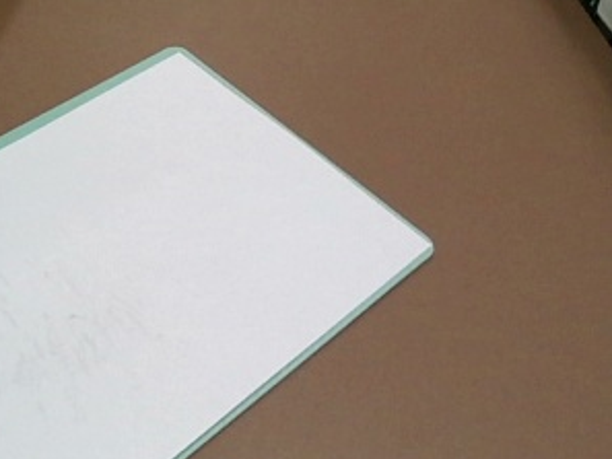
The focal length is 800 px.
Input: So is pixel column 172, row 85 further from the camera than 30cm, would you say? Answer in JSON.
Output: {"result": true}
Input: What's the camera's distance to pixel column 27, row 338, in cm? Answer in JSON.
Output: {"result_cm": 37.4}
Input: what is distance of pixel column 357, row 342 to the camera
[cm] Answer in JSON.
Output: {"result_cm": 38.9}
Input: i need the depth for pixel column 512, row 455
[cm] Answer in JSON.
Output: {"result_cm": 35.9}
